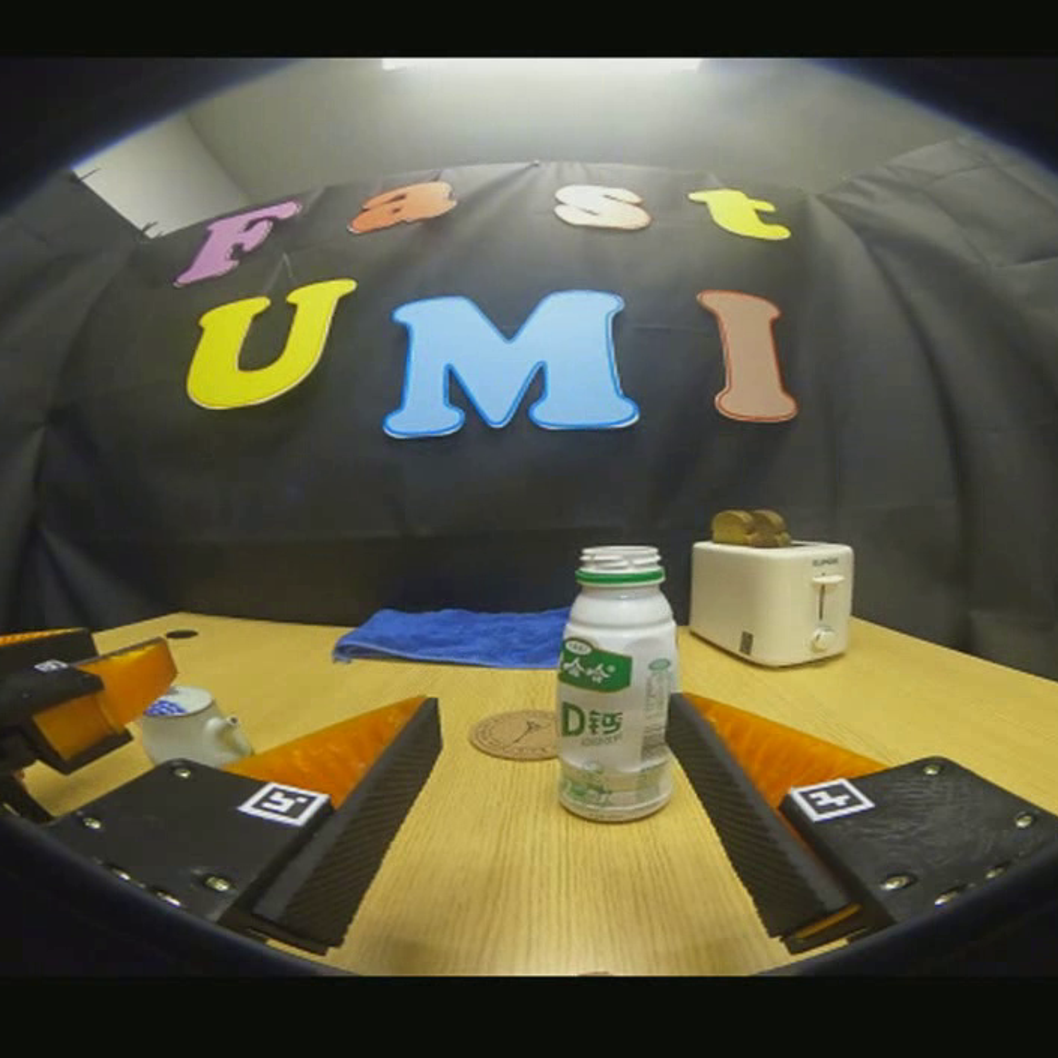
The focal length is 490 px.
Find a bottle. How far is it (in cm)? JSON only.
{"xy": [617, 688], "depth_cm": 20.5}
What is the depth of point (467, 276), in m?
0.662
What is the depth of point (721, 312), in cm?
65.2
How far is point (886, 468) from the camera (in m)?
0.652
